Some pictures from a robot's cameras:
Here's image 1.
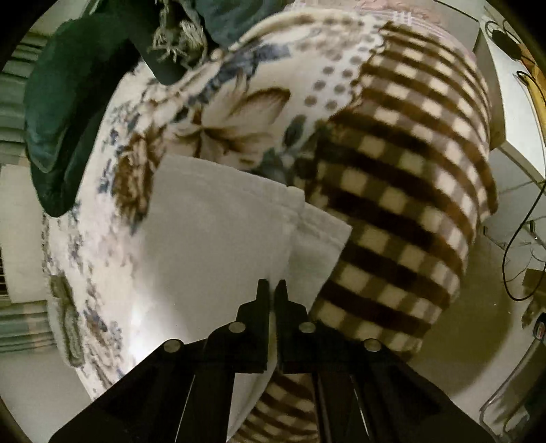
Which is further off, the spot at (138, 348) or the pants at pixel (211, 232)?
the spot at (138, 348)

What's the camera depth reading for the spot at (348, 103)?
0.141 m

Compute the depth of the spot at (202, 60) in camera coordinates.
0.219 m

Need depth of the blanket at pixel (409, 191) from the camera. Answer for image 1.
0.123 m

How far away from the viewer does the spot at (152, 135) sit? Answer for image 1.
0.237 m

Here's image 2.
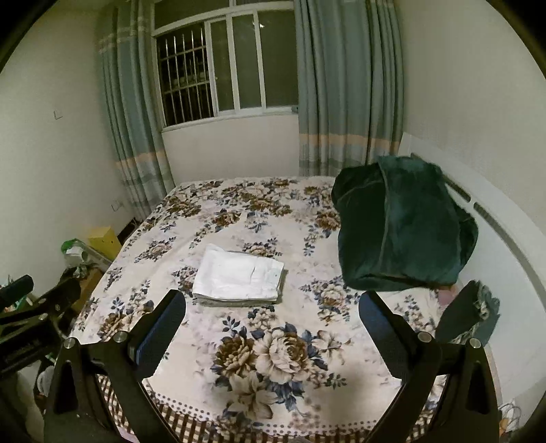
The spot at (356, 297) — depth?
0.773 m

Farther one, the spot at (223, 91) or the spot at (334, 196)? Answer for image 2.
the spot at (223, 91)

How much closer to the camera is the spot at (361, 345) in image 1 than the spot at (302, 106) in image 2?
1.435 m

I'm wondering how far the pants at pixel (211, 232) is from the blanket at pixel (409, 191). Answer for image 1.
0.162 m

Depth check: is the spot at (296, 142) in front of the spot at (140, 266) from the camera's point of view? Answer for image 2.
no

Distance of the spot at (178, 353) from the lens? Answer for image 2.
0.607 m

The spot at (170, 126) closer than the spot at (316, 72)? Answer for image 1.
no

